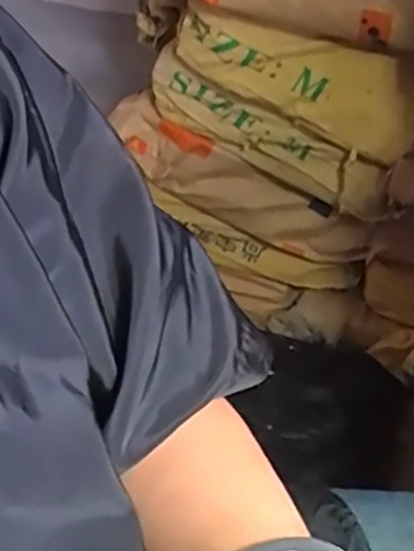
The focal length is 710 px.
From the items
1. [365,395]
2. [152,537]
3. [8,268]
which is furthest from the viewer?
[365,395]

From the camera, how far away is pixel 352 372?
139.8 cm

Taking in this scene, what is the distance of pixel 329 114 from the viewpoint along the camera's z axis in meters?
1.13

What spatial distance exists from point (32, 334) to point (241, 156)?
1090mm

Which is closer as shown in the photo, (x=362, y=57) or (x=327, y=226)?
(x=362, y=57)

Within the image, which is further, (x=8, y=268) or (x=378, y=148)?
(x=378, y=148)

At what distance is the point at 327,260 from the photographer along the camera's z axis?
1401 millimetres

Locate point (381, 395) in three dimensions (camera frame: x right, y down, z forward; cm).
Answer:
(33.6, 23.1, 136.3)

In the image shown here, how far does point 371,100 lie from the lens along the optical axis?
3.577 ft

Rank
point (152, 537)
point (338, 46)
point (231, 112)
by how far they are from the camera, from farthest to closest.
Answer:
1. point (231, 112)
2. point (338, 46)
3. point (152, 537)

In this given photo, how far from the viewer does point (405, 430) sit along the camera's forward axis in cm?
133.1

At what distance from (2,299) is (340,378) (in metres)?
1.24

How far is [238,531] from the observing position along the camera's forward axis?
10.53 inches

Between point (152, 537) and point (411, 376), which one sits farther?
point (411, 376)

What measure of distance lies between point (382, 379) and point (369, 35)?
0.66 meters

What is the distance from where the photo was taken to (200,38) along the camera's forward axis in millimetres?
1146

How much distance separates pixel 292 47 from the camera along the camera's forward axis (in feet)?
3.55

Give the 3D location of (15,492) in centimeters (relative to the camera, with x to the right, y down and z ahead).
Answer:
(-5.9, 6.7, 22.1)

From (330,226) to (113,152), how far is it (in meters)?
1.09

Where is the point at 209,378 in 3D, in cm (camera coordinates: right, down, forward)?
(0.1, 4.5, 31.4)

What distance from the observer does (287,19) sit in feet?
3.43

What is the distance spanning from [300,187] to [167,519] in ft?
3.42

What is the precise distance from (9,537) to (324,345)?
1240 mm
